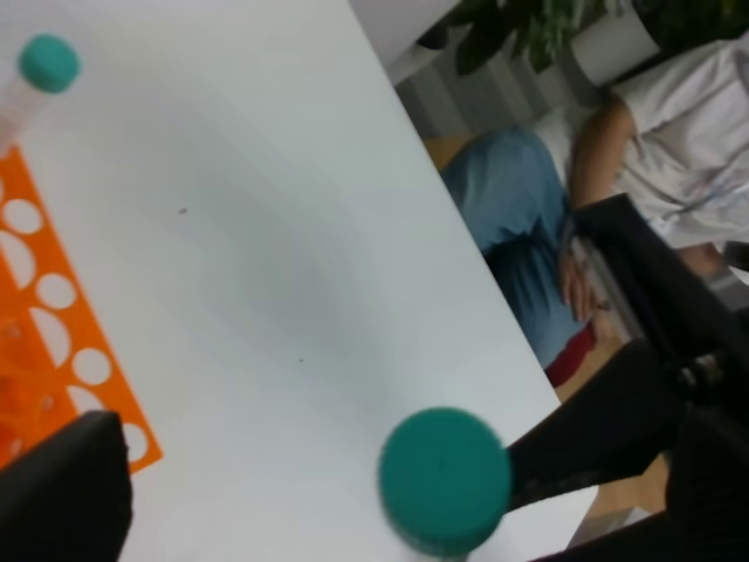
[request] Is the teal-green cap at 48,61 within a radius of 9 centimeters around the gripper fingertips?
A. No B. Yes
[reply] A
